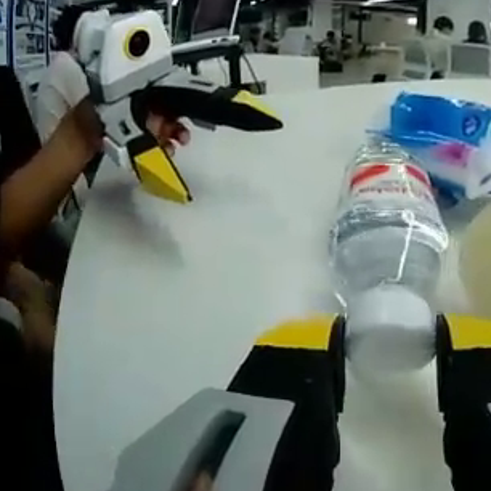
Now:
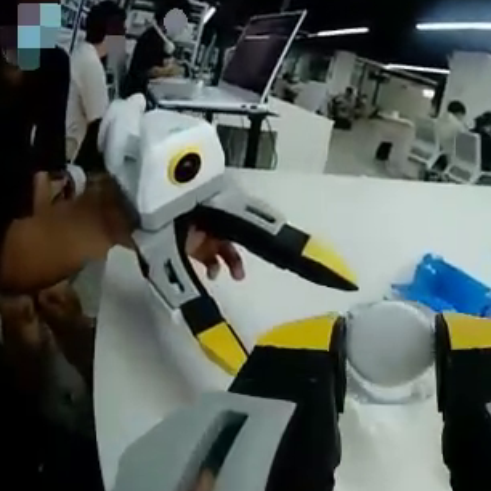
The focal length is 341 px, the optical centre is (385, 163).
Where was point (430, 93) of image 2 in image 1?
[414, 20]
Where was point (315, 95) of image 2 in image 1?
[296, 40]
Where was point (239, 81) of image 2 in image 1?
[207, 27]
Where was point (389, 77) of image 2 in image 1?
[370, 13]
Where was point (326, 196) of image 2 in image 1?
[311, 104]
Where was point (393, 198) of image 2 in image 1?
[381, 95]
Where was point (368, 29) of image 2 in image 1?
out of view
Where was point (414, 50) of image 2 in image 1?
out of view
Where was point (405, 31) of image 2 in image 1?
out of view
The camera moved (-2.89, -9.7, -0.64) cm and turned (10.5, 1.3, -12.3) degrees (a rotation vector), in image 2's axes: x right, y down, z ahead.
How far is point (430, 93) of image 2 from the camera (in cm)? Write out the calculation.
In image 1: (414, 20)
Lens distortion: too large to triangulate
Estimated depth ≈ 525.1 cm
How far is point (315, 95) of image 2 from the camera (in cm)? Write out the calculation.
In image 1: (296, 40)
Lens distortion: too large to triangulate
Estimated depth ≈ 305.0 cm
